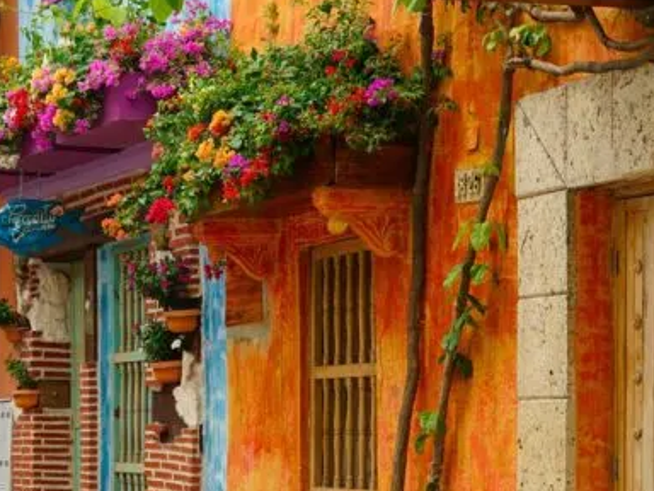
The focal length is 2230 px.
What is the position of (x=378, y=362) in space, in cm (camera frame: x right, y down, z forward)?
(24, 55, 1054)

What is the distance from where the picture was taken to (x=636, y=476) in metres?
8.51

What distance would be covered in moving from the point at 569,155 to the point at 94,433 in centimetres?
722

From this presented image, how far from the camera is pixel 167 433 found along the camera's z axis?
43.7 ft

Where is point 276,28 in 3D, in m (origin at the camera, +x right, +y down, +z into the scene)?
(-0.27, -1.15, 11.81)

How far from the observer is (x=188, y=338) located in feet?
43.1

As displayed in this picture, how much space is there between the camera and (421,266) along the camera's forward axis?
32.9 feet

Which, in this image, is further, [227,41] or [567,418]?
[227,41]

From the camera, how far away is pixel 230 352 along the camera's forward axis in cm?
1247

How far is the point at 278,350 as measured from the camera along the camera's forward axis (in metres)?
11.8

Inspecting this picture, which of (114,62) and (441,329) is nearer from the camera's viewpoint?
(441,329)

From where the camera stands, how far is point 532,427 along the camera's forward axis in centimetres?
889

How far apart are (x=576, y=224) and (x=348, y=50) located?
1979 mm

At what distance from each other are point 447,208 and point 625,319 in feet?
5.00

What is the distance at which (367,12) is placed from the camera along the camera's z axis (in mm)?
10769

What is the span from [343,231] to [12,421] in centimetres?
676

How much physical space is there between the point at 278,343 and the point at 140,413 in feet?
9.98

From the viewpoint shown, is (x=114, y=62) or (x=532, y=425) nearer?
(x=532, y=425)

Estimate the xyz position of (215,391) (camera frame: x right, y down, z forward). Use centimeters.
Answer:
(-64, 83, 1277)

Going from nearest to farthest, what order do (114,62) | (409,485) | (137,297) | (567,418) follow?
1. (567,418)
2. (409,485)
3. (114,62)
4. (137,297)

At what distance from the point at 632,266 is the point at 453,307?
1256 mm

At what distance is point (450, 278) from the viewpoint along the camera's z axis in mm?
9483

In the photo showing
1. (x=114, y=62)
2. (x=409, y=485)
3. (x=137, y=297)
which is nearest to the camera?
(x=409, y=485)
